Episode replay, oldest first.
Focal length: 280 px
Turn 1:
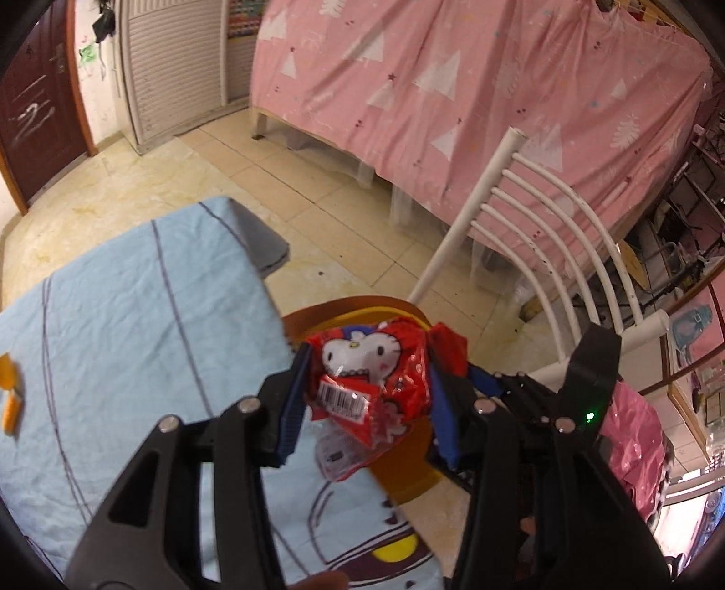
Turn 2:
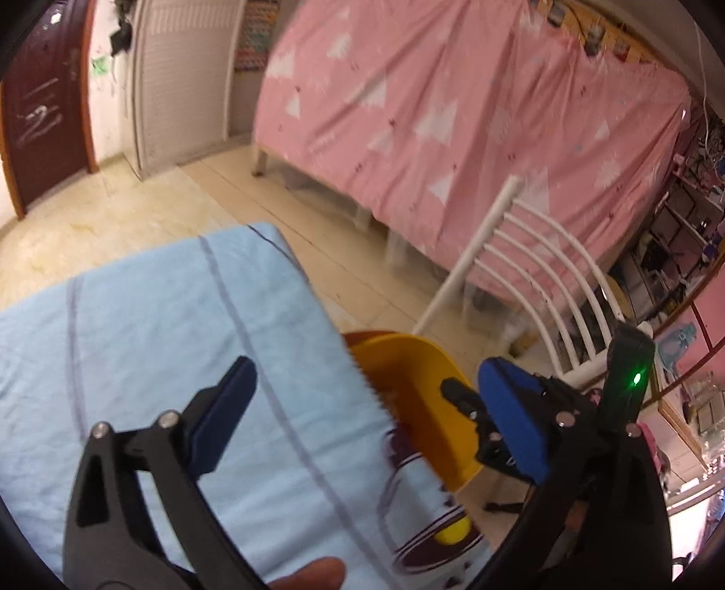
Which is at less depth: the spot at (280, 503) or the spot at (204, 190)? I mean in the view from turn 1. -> The spot at (280, 503).
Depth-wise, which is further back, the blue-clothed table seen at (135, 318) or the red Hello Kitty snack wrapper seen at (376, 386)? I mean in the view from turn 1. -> The blue-clothed table.
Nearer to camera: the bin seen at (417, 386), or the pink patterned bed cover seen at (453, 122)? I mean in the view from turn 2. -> The bin.
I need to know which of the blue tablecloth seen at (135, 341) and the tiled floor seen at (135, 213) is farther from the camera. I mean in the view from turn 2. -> The tiled floor.
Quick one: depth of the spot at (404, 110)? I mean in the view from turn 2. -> 104.5 cm.
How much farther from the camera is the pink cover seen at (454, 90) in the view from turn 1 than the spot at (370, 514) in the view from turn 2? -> 68.6 cm.
